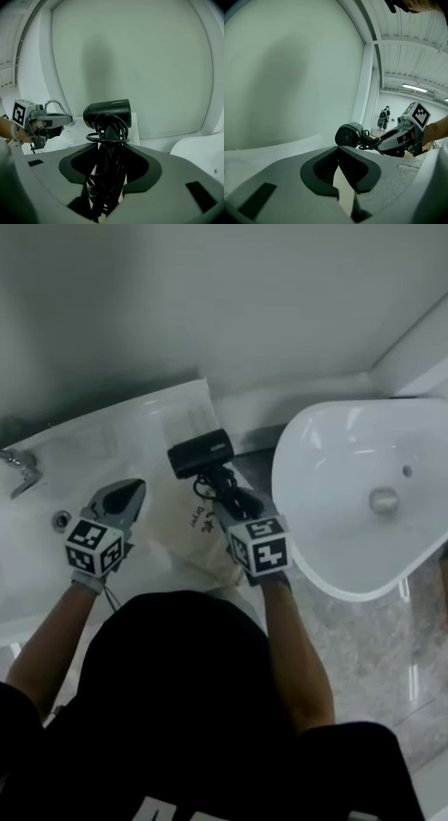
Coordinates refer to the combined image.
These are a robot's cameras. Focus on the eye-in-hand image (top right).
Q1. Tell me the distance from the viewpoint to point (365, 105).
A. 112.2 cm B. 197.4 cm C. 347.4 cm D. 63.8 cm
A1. A.

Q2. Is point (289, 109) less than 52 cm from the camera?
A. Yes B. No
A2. A.

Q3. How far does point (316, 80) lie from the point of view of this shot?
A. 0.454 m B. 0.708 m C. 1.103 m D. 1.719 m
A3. A.

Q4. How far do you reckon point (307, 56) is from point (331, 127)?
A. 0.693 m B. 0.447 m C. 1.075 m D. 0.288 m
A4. A.

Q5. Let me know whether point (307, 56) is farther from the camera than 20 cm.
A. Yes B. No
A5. A.

